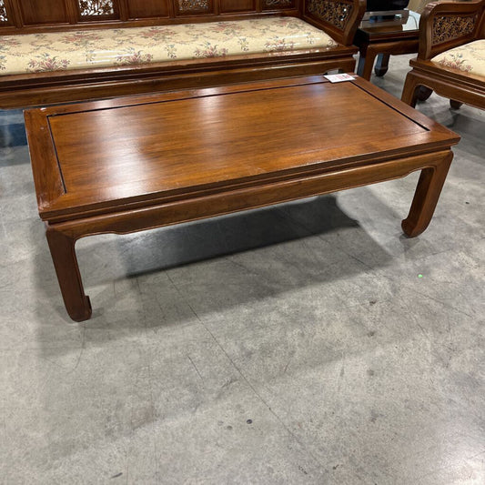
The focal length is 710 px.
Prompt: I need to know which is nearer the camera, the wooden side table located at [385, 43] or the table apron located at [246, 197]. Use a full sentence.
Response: Of the two, the wooden side table located at [385, 43] and the table apron located at [246, 197], the one nearest the camera is the table apron.

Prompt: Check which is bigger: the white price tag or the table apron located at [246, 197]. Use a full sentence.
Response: Out of the white price tag and the table apron located at [246, 197], the one that is bigger in person is the table apron.

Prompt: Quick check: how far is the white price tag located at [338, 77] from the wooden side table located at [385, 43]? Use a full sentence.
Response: The vector from the white price tag located at [338, 77] to the wooden side table located at [385, 43] has a length of 0.74 metres.

